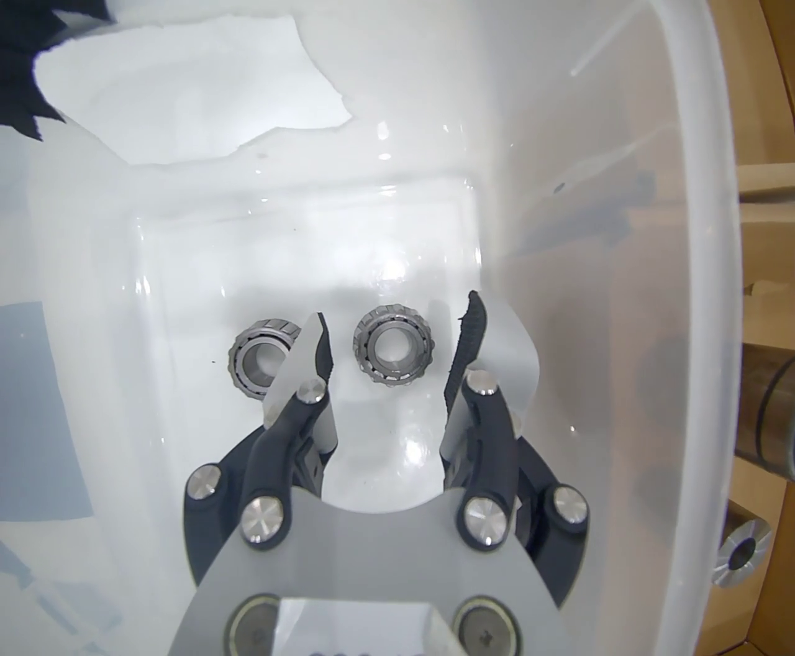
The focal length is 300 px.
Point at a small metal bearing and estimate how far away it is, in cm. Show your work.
Location: (258, 351)
Edge pixels: (239, 388), (277, 319)
Size in the image = √((277 − 239)² + (388 − 319)²) = 79 px
Real size ≈ 3.5 cm
Distance from the camera = focal length × real size ÷ size in the image = 300 × 3.5 ÷ 79 = 13.3 cm
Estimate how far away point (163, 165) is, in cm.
13.7
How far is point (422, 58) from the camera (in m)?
0.137
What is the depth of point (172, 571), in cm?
15.3
